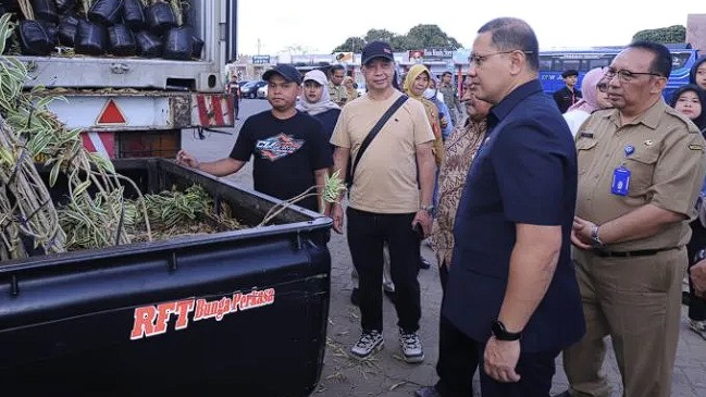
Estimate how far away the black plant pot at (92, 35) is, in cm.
375.8
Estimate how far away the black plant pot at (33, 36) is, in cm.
352.9
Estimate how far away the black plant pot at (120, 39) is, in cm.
383.0
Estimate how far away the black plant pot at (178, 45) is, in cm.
391.2
